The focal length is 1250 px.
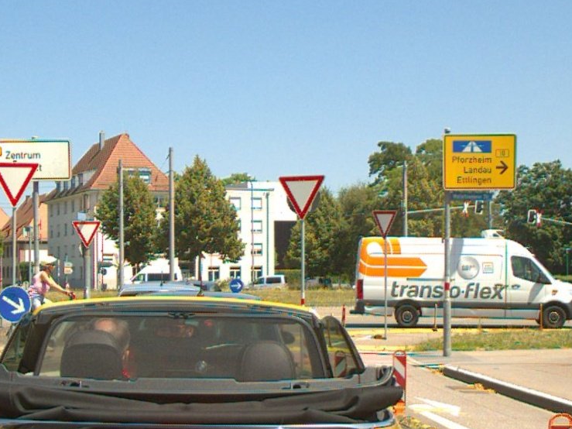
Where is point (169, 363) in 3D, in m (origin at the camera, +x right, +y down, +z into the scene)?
(-0.43, 0.53, 4.62)

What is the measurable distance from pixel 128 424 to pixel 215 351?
1076 mm

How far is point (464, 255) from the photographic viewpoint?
38.3 metres

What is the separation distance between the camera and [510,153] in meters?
26.3

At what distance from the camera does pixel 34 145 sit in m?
25.2

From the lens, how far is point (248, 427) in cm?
357

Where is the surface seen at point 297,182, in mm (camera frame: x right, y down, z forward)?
(187, -531, 21723)

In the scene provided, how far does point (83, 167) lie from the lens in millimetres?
25574

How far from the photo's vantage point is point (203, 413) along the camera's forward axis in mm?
3609

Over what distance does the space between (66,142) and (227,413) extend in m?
22.3

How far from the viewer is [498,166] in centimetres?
2629

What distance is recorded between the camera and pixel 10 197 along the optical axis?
21066mm

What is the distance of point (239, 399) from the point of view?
372 centimetres

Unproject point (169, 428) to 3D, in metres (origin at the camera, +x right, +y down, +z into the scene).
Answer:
(-0.32, 0.57, 3.45)
